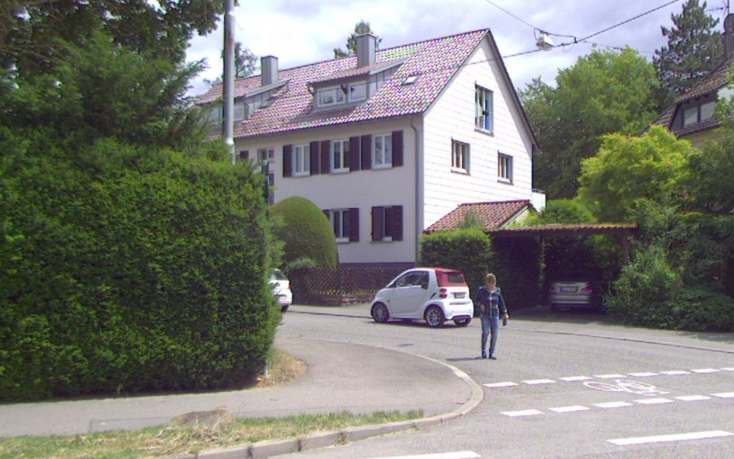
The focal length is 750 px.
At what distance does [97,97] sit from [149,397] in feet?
12.8

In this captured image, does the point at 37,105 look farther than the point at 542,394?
Yes

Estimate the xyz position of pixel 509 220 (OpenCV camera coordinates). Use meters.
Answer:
(5.36, -0.31, 27.89)

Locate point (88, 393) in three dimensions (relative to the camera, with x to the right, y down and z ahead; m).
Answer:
(-3.47, 1.97, 9.57)

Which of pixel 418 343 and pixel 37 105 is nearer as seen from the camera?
pixel 37 105

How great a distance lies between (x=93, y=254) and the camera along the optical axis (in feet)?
31.8

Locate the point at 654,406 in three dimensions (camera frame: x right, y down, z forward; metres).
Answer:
(3.55, 2.09, 8.96)

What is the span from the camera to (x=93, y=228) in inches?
384

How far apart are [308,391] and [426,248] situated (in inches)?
566

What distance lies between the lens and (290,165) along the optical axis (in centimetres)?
3374

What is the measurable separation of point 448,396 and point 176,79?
5.72 m

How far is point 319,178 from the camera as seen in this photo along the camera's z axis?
107 feet

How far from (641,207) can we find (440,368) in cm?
1244

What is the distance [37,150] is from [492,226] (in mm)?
15460

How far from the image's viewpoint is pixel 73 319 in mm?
9582

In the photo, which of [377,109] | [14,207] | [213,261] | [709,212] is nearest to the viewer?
[14,207]

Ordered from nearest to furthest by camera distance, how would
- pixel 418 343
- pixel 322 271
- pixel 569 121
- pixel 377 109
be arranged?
pixel 418 343 → pixel 322 271 → pixel 377 109 → pixel 569 121

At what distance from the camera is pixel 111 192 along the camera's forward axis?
9865mm

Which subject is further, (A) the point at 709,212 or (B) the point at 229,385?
(A) the point at 709,212

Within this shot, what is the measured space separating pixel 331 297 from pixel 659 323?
37.3 ft

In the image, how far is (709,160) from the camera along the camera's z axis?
2240 cm

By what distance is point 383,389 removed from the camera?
9.89m

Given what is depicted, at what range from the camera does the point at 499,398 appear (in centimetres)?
948
